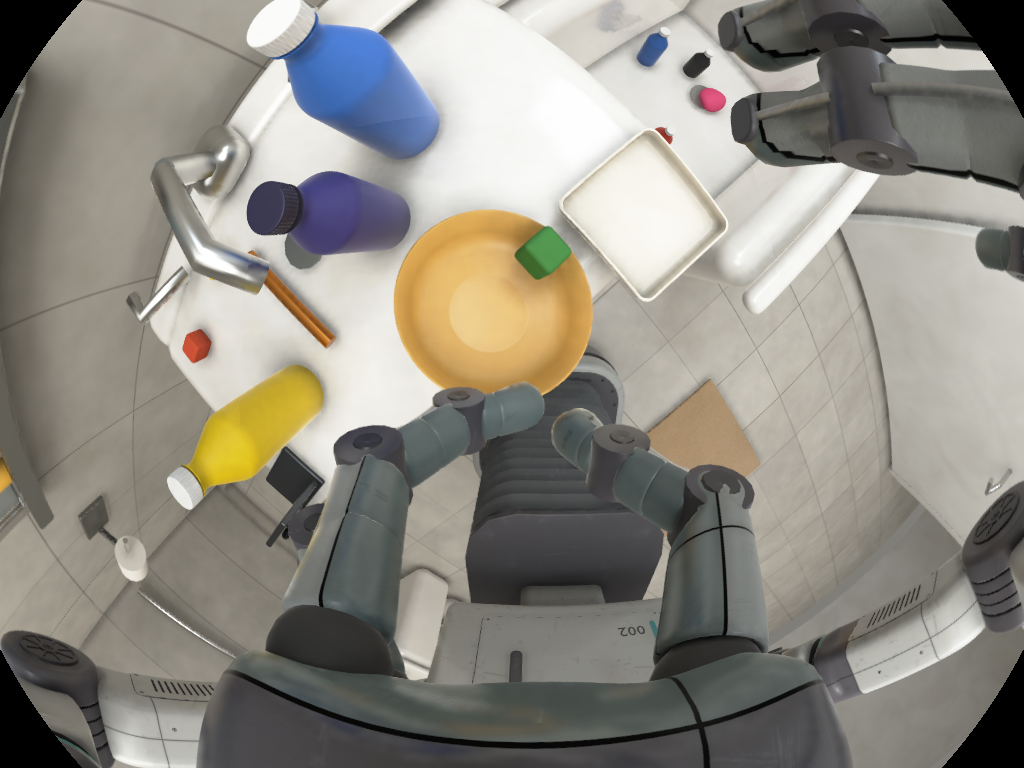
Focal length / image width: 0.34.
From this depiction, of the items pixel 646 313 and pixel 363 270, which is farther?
pixel 646 313

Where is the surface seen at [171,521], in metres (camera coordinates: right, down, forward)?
(-1.707, 0.689, 1.040)

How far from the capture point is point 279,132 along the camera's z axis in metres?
0.265

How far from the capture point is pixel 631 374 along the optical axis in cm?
124.5

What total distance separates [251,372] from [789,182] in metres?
1.156

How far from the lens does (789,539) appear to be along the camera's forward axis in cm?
161.7

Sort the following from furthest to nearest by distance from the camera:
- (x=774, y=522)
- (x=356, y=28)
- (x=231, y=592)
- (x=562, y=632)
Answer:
1. (x=774, y=522)
2. (x=231, y=592)
3. (x=562, y=632)
4. (x=356, y=28)

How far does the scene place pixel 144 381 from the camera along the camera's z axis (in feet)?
1.581

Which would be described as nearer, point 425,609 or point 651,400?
point 651,400

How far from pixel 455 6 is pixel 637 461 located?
0.455 metres

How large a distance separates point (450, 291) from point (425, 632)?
170.9 centimetres

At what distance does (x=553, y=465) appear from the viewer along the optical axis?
0.591 metres

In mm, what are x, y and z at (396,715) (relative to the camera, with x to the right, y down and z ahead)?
(-11, 32, 21)

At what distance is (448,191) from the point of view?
0.980ft

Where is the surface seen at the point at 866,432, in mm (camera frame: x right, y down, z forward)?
(2155, 295, 1308)

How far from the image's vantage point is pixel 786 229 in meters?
0.577

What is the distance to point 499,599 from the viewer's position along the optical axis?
535 mm

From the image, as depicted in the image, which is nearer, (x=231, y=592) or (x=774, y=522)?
(x=231, y=592)

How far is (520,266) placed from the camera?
321mm

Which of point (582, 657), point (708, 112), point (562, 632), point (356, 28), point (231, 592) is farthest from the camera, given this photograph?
point (231, 592)

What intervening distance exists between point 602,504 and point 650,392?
885mm

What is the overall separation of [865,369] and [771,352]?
798 mm

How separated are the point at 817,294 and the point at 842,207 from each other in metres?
0.837
